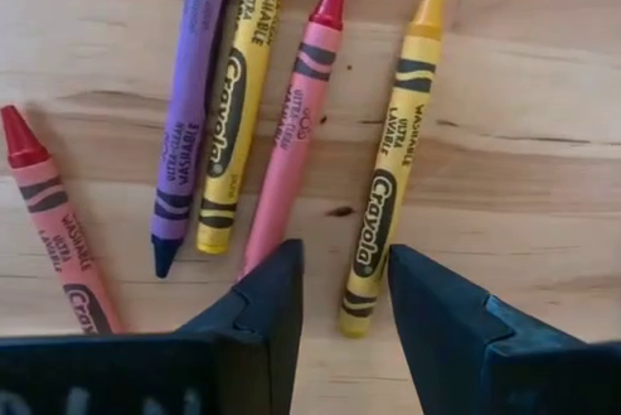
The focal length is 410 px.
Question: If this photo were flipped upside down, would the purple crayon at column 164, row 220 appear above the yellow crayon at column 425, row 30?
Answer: yes

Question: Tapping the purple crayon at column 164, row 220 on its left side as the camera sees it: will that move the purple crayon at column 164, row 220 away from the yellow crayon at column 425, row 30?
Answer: no

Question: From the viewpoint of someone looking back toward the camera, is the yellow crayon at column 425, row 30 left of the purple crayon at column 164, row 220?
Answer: yes

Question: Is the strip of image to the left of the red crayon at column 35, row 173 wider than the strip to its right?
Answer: no

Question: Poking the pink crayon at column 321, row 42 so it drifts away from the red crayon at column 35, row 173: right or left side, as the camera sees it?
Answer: left

